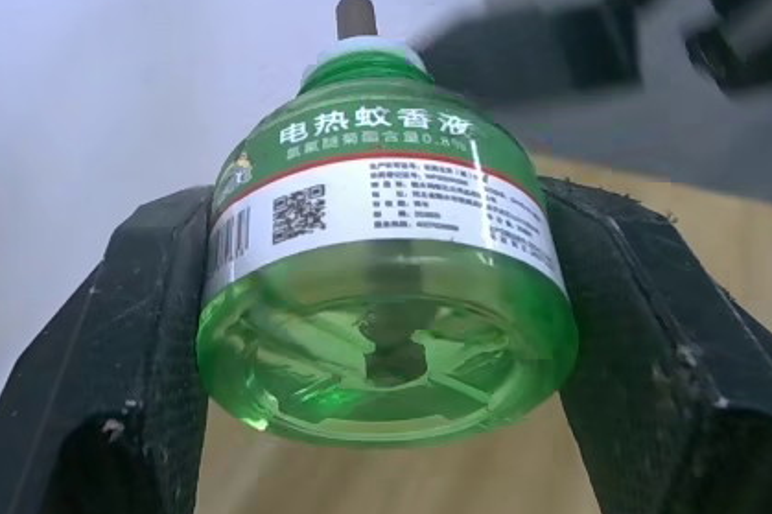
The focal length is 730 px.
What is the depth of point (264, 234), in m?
0.074
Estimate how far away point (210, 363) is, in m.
0.078
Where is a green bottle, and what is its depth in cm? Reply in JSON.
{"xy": [387, 308], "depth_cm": 7.0}
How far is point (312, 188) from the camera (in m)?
0.074
